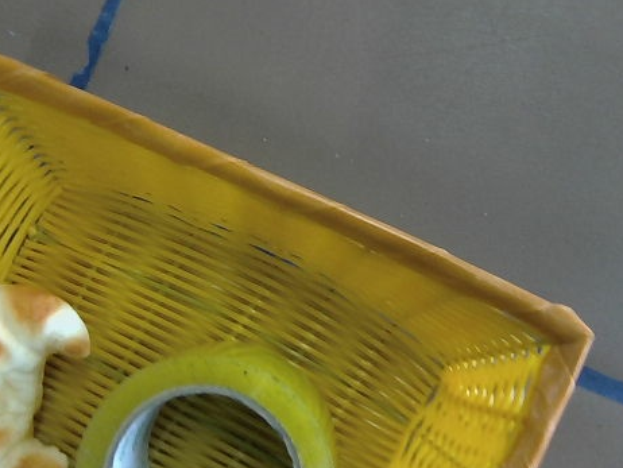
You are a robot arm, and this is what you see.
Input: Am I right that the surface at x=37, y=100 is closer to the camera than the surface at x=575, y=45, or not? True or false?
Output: true
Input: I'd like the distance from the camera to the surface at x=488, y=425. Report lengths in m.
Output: around 0.257 m
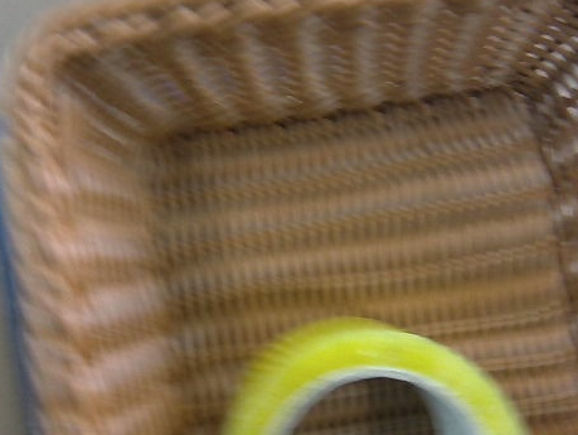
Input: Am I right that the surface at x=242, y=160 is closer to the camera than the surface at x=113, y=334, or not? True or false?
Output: false
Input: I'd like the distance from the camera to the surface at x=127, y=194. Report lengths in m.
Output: around 0.240 m
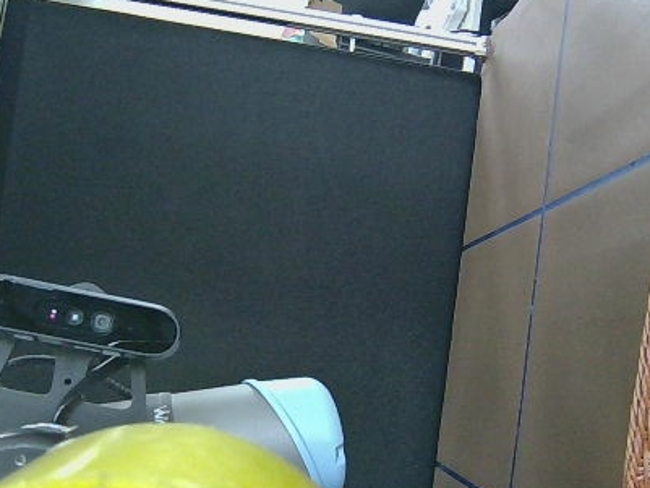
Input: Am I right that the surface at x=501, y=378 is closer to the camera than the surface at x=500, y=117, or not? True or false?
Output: true
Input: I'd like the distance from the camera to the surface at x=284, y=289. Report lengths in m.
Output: around 1.376 m
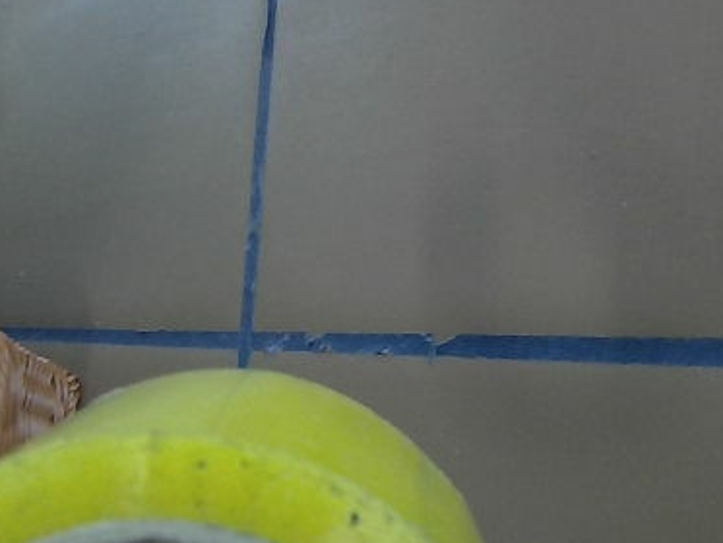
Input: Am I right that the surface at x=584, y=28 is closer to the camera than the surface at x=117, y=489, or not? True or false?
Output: false
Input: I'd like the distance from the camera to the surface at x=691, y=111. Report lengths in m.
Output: around 0.321 m
